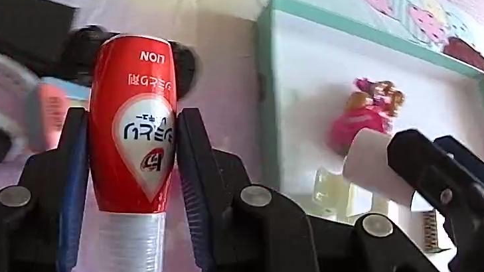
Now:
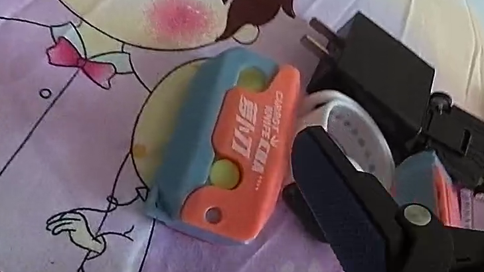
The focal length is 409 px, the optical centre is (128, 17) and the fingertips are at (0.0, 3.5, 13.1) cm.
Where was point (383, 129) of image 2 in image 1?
[27, 65]
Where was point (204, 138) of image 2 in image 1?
out of view
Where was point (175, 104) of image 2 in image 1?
out of view
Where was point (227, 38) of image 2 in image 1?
out of view
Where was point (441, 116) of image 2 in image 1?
[93, 45]
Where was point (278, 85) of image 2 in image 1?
out of view
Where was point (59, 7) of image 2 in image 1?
out of view
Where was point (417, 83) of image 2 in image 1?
[50, 25]
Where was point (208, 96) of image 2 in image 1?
out of view
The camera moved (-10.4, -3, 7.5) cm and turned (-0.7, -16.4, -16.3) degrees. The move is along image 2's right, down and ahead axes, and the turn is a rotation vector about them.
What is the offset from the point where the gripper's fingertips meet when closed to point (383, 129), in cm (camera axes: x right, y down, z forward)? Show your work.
Match in image 1: (27, 65)
Lens distortion: too large to triangulate
Depth by eye ≈ 14.3 cm
Right of the camera ≈ 10.7 cm
Down from the camera ≈ 4.7 cm
From the fingertips = (right, down, depth) - fingertips = (10.7, 4.7, 14.3) - (0.0, 3.5, 13.1) = (10.7, 1.2, 1.2) cm
Between the fingers? no
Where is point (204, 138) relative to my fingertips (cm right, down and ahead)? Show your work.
Match in image 1: out of view, so can't triangulate
Depth by eye ≈ 12.6 cm
Right of the camera ≈ 2.4 cm
Down from the camera ≈ 3.9 cm
From the fingertips = (right, down, depth) - fingertips = (2.4, 3.9, 12.6) - (0.0, 3.5, 13.1) = (2.4, 0.4, -0.5) cm
Between the fingers? maybe
